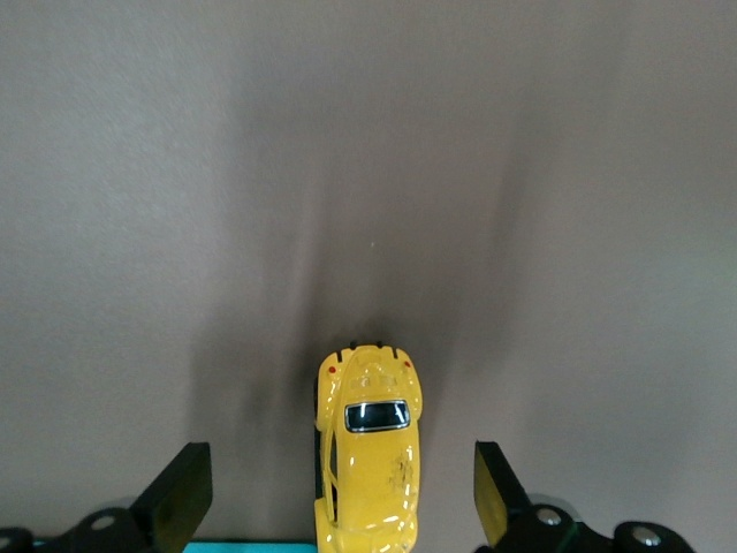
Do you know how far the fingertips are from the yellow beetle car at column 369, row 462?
0.5 inches.
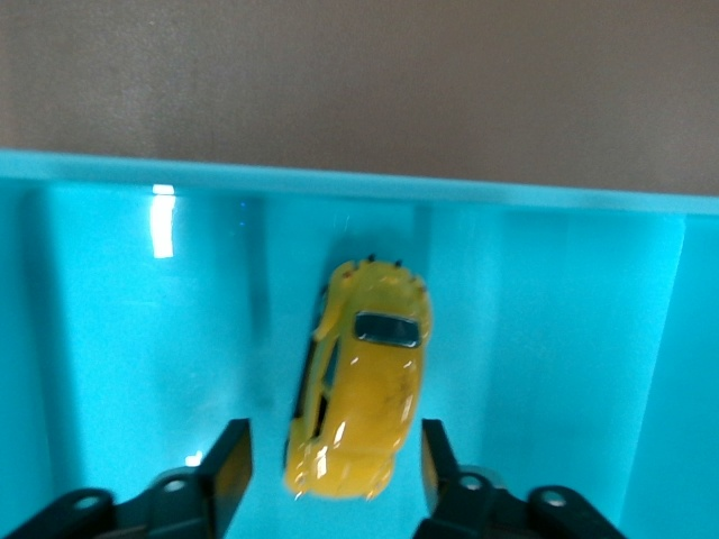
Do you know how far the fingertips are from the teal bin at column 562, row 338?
4.9 inches.
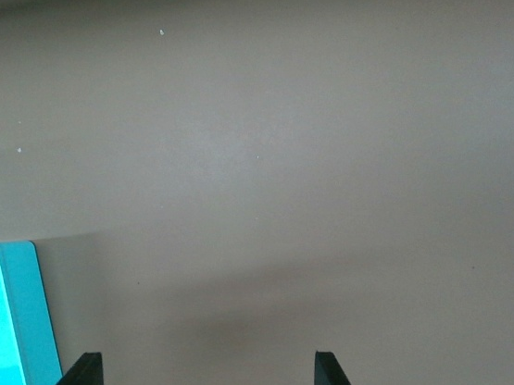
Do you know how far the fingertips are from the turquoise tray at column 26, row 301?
17.7 inches.
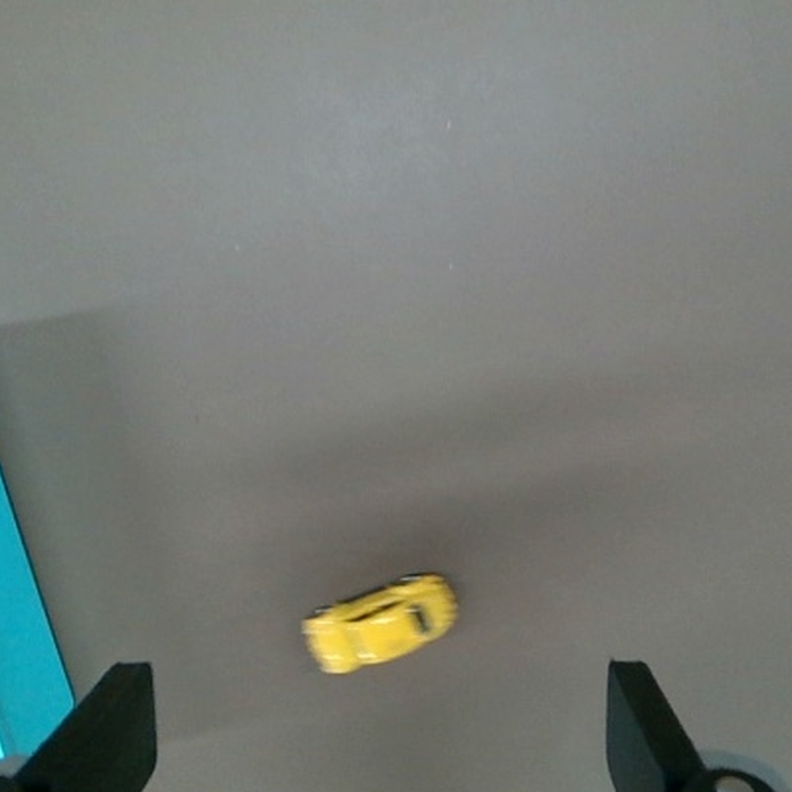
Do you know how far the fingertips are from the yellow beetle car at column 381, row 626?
15.0 inches.
